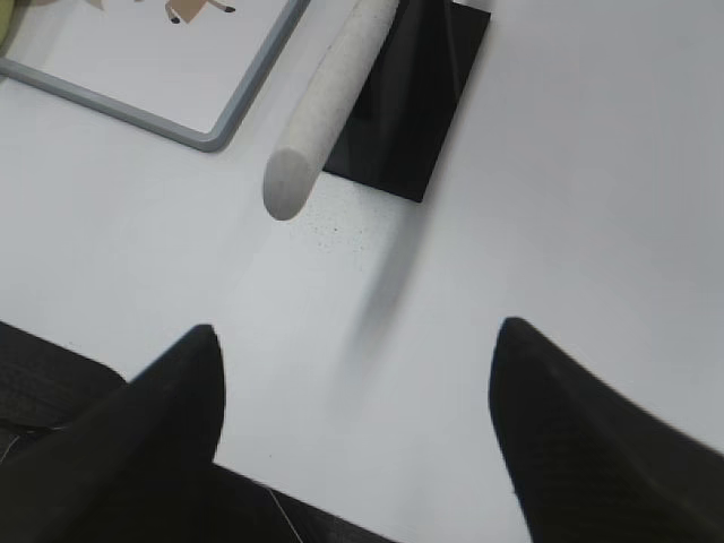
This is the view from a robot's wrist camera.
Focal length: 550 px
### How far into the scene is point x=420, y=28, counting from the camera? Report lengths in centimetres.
About 30.1 centimetres

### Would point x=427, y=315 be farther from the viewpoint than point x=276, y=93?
No

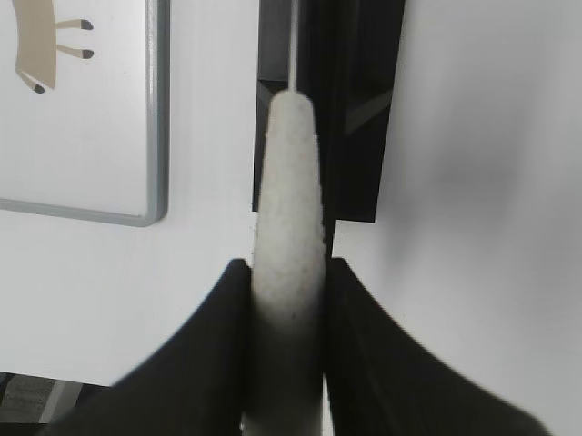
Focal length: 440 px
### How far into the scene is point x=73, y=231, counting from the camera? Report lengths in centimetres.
About 30.2 centimetres

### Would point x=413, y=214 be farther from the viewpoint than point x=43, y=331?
No

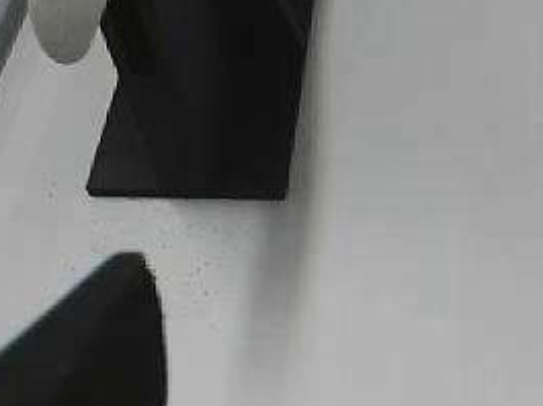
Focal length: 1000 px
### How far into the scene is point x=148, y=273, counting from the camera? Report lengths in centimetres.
About 11.7 centimetres

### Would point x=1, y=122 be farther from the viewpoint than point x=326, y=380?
Yes

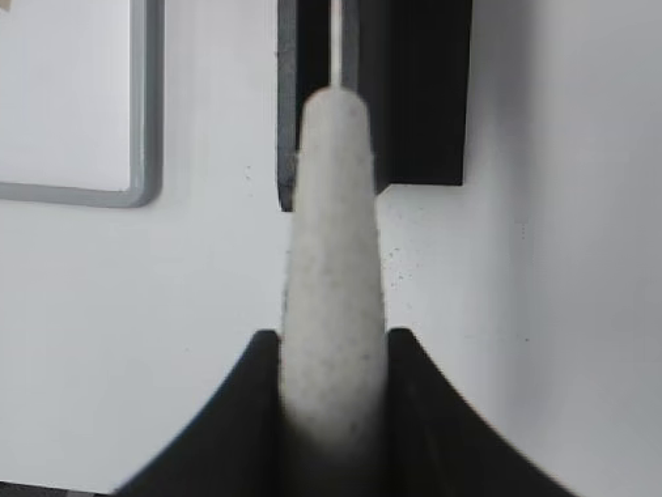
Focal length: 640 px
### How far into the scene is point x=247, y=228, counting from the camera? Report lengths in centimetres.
About 28.8 centimetres

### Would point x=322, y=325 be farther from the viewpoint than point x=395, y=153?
No

